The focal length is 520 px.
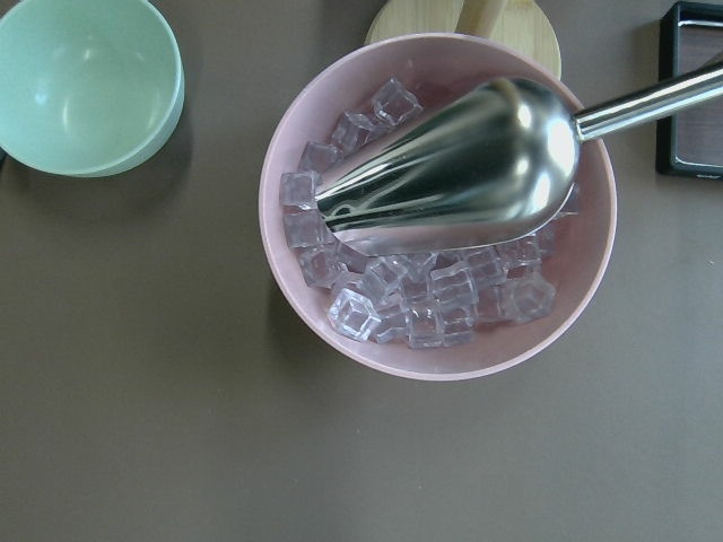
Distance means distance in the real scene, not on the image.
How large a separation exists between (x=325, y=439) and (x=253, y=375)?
0.068 m

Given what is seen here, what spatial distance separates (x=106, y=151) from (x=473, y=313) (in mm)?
289

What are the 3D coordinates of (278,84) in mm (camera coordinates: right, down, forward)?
(-65, -142, 400)

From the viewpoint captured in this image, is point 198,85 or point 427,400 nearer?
point 427,400

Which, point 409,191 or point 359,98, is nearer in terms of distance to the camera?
point 409,191

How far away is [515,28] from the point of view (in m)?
0.400

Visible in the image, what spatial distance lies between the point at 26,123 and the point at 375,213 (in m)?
0.265

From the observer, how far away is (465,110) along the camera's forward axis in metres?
0.284

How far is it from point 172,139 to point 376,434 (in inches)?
10.43

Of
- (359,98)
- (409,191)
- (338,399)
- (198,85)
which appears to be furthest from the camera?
(198,85)

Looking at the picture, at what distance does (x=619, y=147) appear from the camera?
1.305 feet

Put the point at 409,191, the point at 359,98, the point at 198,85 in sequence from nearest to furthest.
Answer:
1. the point at 409,191
2. the point at 359,98
3. the point at 198,85

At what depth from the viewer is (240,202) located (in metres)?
0.388

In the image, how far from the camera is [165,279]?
38.1 cm

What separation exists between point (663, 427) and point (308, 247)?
28.1 centimetres

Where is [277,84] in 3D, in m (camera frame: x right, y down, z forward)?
(-0.066, -0.142, 0.400)

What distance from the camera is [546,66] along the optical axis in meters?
0.395

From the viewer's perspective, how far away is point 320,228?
0.322 metres

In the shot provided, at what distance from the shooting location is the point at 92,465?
36.4cm

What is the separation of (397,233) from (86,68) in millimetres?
279

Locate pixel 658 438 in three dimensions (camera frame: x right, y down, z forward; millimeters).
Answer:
(209, 120, 369)

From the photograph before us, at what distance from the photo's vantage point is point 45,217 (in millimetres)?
386
